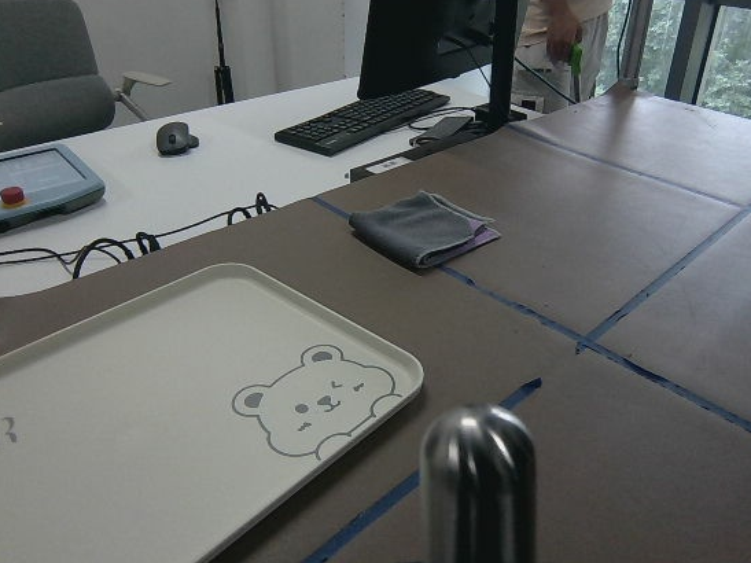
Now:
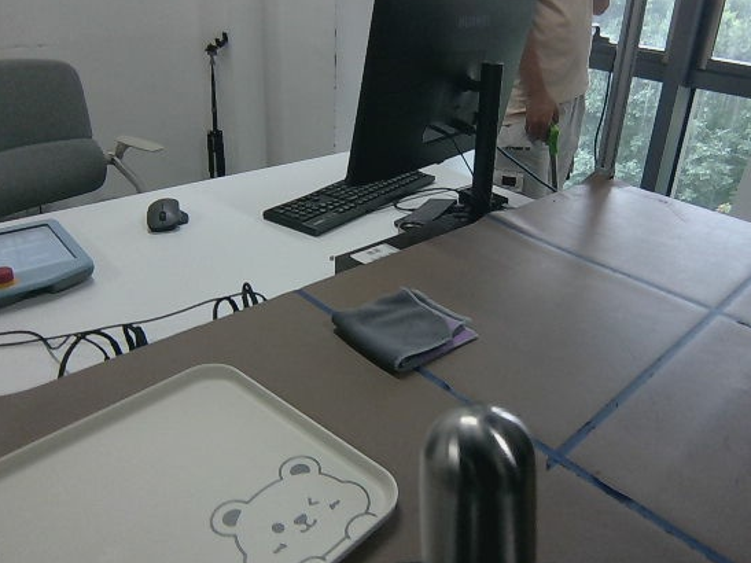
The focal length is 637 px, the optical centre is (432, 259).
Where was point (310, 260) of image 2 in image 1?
[324, 177]
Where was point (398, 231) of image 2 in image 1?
[414, 146]
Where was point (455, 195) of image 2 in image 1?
[471, 113]
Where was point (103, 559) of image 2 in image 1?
[124, 439]
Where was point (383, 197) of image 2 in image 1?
[397, 117]
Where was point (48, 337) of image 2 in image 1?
[62, 253]
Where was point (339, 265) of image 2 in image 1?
[354, 176]
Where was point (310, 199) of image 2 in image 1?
[322, 121]
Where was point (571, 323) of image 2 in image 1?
[597, 221]
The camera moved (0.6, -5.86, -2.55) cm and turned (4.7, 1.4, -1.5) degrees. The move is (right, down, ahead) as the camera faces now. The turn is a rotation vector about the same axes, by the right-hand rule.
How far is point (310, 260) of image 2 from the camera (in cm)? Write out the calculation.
Same point in image 1: (324, 177)
Lens distortion: small
Without the rotation = (324, 177) rotated by (-4.7, -1.4, 1.5) degrees = (310, 226)
Parallax in y = 226 - 260 = -34 px
Pixels from centre = 226 - 259 = -33 px
Depth = (focal length * move down - pixels from centre * move ahead) / parallax = (637 * (-5.86) - (-33) * (-2.55)) / (-34) = (-3732.82 - 84.15) / (-34) = -3816.97 / (-34) = 112.3 cm
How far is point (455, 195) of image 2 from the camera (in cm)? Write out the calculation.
Same point in image 1: (471, 113)
Lens distortion: small
Without the rotation = (471, 113) rotated by (-4.7, -1.4, 1.5) degrees = (458, 168)
Parallax in y = 168 - 195 = -27 px
Pixels from centre = 168 - 259 = -91 px
Depth = (focal length * move down - pixels from centre * move ahead) / parallax = (637 * (-5.86) - (-91) * (-2.55)) / (-27) = (-3732.82 - 232.05) / (-27) = -3964.87 / (-27) = 146.8 cm
